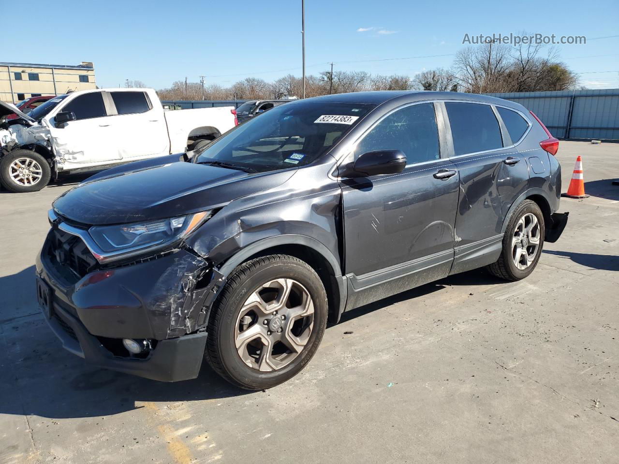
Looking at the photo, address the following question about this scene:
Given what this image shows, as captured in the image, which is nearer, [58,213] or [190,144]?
[58,213]

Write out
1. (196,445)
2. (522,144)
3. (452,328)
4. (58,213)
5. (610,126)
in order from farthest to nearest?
(610,126), (522,144), (452,328), (58,213), (196,445)

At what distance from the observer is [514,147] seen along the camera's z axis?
4570 millimetres

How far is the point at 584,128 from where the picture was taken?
26531mm

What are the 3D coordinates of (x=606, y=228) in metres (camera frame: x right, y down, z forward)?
(4.24, -0.05, 7.01)

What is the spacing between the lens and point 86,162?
1024 centimetres

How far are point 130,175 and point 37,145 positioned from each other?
7923mm

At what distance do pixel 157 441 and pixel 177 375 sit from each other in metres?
0.35

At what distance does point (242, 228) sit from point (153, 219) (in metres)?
0.49

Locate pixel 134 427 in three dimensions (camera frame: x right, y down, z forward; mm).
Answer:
(-971, 1084, 2721)

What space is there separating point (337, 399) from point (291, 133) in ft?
6.46

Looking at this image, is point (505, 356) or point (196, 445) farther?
point (505, 356)

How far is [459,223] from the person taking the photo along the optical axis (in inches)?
158

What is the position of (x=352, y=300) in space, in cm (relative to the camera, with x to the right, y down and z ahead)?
(30, 48, 344)

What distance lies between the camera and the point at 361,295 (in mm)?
3482

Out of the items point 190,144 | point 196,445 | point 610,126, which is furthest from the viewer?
point 610,126

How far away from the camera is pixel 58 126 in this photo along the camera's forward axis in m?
9.93

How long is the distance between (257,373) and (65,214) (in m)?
1.55

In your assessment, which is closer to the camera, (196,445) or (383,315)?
(196,445)

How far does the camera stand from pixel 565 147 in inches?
825

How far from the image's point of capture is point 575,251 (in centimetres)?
591

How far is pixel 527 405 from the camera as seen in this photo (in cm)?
288

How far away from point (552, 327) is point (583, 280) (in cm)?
138
